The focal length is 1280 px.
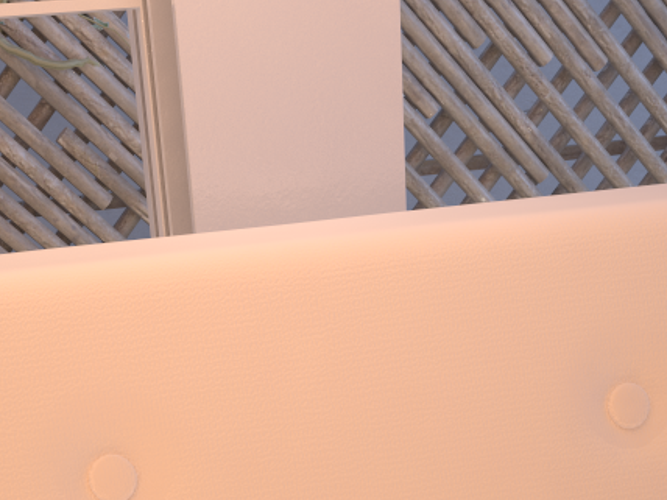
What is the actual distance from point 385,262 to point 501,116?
2299 mm

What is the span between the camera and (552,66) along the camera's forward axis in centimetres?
427

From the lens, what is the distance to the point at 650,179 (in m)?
3.04

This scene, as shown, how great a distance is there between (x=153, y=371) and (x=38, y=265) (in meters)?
0.06

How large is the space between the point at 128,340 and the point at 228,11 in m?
0.43

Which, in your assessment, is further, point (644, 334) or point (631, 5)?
point (631, 5)

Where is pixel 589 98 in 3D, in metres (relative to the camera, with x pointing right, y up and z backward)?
(0.52, 0.28, -2.91)

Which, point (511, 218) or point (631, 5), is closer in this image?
point (511, 218)

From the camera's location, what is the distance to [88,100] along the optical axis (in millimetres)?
2453

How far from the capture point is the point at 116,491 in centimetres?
49

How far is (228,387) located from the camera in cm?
51

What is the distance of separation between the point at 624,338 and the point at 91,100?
6.53 ft

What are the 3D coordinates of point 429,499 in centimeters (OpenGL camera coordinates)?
(4, -10, -52)

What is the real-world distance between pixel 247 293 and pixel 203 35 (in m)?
0.40

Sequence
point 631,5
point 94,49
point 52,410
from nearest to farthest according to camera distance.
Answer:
1. point 52,410
2. point 94,49
3. point 631,5

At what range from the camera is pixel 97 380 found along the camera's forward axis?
498 mm

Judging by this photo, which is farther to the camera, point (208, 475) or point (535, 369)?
point (535, 369)

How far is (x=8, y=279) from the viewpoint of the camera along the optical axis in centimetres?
51

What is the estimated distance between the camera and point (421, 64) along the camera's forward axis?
272 centimetres

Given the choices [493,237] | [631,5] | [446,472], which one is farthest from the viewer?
[631,5]

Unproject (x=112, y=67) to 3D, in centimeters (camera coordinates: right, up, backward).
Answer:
(-39, 30, -247)

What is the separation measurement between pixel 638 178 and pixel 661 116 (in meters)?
1.45

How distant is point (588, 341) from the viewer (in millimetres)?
559
